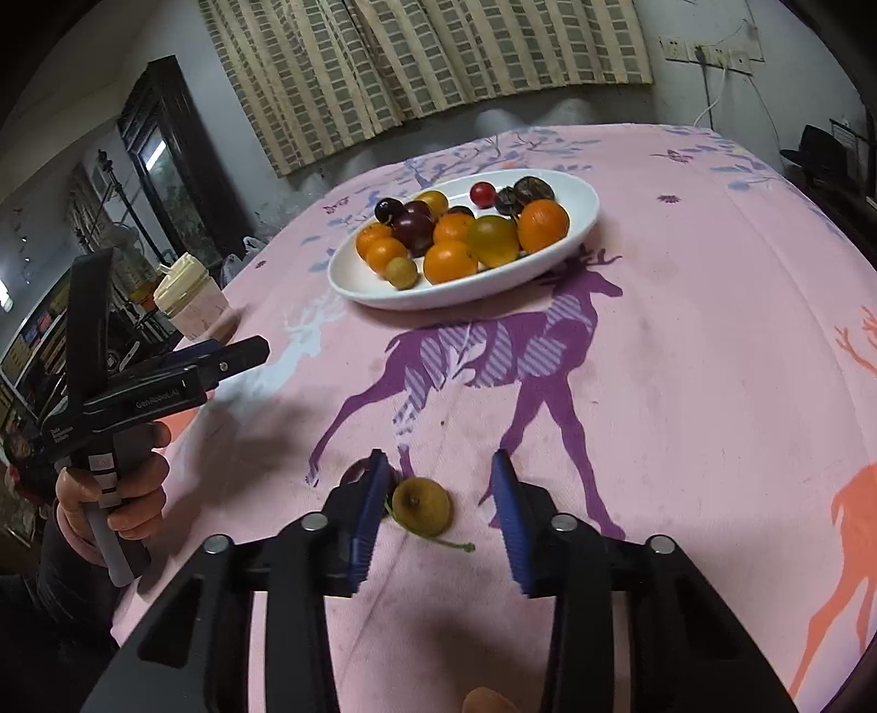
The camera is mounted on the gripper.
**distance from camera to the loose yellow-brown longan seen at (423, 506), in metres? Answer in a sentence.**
In this image, the depth of the loose yellow-brown longan seen at (423, 506) is roughly 0.13 metres.

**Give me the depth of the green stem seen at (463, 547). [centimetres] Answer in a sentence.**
The distance between the lens and the green stem seen at (463, 547) is 13 centimetres.

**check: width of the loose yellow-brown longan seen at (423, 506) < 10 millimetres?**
No.

